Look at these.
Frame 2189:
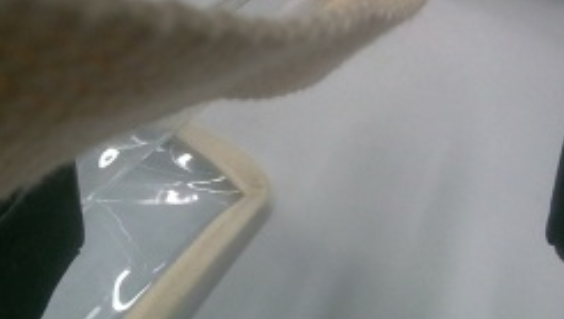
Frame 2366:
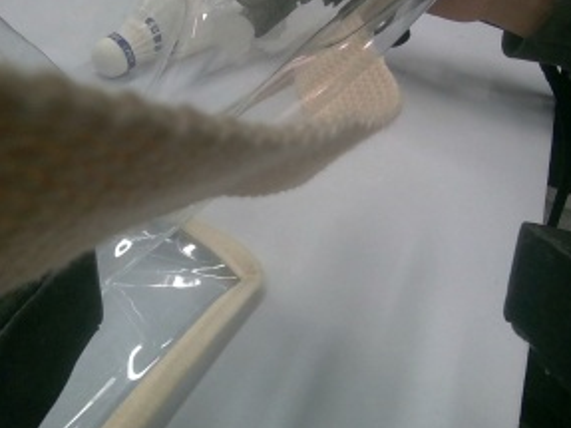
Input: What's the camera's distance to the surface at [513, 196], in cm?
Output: 27.9 cm
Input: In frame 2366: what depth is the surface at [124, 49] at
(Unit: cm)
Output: 26.9 cm
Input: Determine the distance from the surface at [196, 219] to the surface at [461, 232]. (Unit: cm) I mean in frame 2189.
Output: 10.2 cm
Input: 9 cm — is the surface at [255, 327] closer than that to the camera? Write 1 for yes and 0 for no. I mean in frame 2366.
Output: 0
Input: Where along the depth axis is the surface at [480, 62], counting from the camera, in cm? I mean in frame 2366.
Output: 45.2 cm
